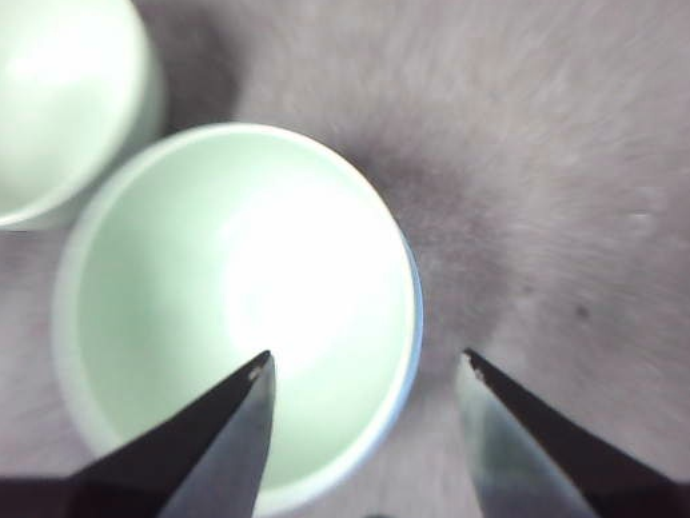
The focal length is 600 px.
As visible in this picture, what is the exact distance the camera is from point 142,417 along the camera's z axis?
234 millimetres

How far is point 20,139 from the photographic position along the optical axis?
13.02 inches

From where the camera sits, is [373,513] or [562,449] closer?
[562,449]

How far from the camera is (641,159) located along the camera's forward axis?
0.255 m

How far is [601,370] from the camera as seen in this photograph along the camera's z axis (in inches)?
9.52

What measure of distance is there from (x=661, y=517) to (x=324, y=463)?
0.160 m

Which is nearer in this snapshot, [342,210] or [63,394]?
[342,210]

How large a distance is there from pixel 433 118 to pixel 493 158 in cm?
3.6

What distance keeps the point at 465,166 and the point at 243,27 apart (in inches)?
5.79

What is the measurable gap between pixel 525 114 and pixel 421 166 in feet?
0.174

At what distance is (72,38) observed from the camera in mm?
326

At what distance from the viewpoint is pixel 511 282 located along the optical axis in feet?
0.850

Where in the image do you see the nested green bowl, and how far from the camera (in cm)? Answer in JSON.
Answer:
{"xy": [231, 293], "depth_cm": 27.3}

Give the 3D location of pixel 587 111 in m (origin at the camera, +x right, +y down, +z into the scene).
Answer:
(0.109, -0.066, 0.267)

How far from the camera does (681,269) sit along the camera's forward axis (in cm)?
24.1

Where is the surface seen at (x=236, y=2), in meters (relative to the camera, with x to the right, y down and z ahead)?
(-0.059, -0.141, 0.332)

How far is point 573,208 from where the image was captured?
258 millimetres

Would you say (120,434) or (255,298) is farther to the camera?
(255,298)
